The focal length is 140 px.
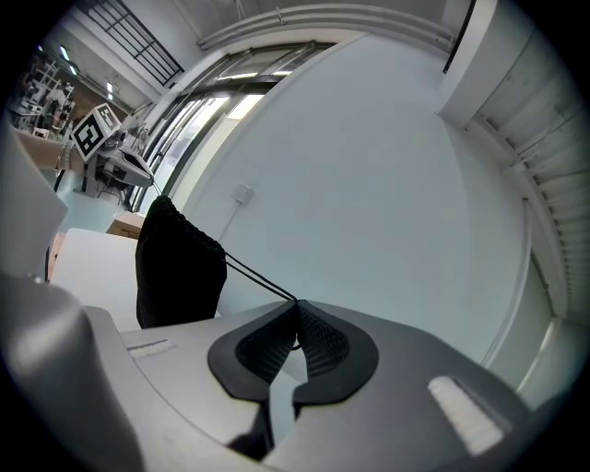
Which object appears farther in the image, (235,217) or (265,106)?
(265,106)

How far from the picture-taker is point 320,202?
1.961 ft

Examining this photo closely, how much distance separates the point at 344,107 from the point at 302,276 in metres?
0.984

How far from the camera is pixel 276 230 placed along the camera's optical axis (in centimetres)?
62.3

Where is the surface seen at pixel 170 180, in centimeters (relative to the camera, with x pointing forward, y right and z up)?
(131.7, -154.8, 63.3)

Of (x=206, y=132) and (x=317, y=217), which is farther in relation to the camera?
(x=206, y=132)

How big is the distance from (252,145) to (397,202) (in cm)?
83.6

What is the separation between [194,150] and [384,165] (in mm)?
1987

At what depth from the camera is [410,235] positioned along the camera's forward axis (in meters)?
0.494

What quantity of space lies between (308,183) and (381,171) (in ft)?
1.157

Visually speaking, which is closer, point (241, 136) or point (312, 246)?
point (312, 246)

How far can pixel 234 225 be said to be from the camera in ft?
2.219

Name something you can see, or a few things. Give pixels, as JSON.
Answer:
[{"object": "bag", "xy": [178, 267]}]

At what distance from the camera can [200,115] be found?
153.3 cm

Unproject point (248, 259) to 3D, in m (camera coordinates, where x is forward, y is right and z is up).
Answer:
(0.629, -0.219, -0.134)

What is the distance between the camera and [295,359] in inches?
19.65

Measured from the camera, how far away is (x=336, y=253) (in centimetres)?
55.2

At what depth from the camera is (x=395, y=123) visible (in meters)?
0.570
